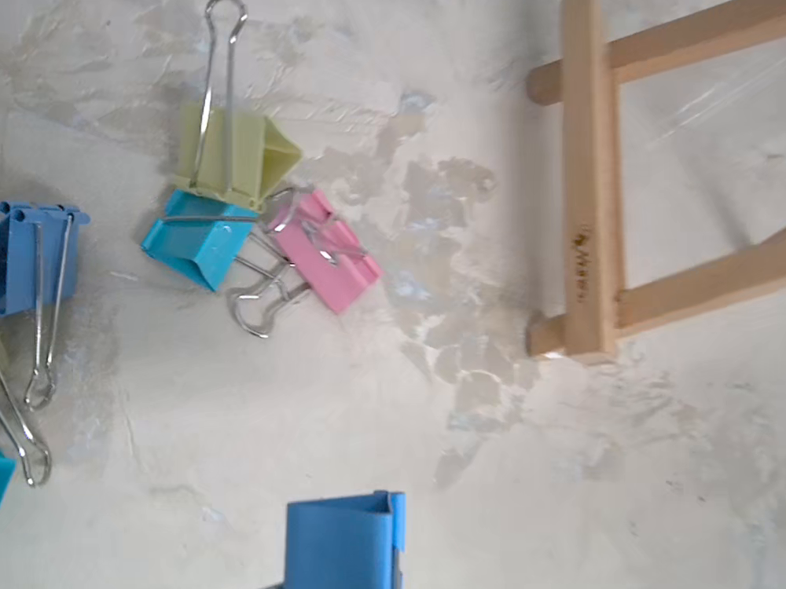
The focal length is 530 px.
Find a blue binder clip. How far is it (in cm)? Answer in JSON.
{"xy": [333, 538], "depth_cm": 10.6}
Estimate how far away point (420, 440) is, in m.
0.26
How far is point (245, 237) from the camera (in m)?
0.22
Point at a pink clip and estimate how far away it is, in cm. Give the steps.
Position in the image: (312, 233)
Edge pixels: (289, 206), (359, 294)
Apparent size = √((359 - 289)² + (294 - 206)²) = 112 px
True size ≈ 4.9 cm
Depth = focal length · true size / apparent size = 530 · 4.9 / 112 = 23.2 cm
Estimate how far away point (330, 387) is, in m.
0.24
